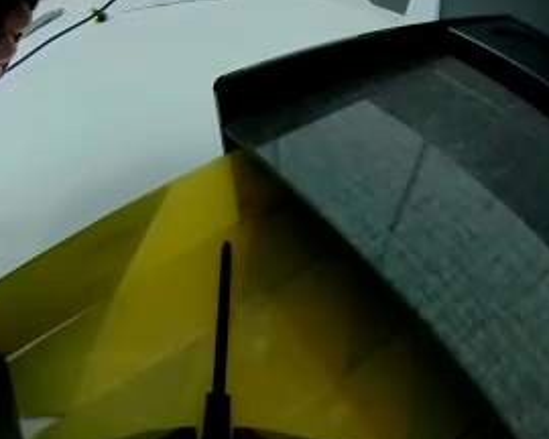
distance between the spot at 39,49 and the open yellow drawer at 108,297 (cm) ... 59
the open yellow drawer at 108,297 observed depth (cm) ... 13
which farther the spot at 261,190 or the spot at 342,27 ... spot at 342,27
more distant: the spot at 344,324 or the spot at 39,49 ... spot at 39,49
